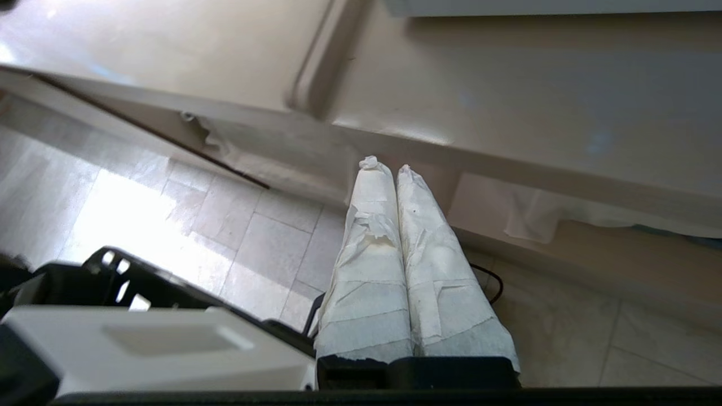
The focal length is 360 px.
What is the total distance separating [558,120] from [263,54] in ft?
1.049

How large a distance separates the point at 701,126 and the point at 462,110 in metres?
0.143

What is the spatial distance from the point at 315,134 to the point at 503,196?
1.545ft

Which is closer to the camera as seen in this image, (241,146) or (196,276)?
(241,146)

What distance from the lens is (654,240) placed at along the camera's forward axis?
0.604 metres

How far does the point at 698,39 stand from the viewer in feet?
0.737

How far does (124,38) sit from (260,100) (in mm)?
385

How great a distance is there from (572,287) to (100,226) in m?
2.074

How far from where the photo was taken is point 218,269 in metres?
1.518

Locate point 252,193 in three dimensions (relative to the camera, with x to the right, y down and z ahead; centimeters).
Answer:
(-45.7, -4.1, 152.7)

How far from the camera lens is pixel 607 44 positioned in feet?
0.816

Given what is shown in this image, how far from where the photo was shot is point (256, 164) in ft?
3.521

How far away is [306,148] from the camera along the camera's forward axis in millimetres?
854

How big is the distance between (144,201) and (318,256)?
97.8 cm

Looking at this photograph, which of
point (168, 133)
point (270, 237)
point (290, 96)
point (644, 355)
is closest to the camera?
point (290, 96)

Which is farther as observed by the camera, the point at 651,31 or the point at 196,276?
the point at 196,276

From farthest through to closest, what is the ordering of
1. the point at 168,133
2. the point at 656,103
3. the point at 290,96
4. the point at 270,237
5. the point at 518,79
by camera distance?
the point at 270,237, the point at 168,133, the point at 290,96, the point at 518,79, the point at 656,103

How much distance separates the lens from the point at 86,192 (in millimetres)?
1936

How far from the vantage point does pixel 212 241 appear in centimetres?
156.0

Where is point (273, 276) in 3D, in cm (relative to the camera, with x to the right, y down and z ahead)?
(-34.2, 28.0, 140.9)

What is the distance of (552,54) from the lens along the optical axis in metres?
0.265

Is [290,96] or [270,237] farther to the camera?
[270,237]

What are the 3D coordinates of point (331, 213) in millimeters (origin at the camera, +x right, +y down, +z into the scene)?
(-114, 39, 1372)
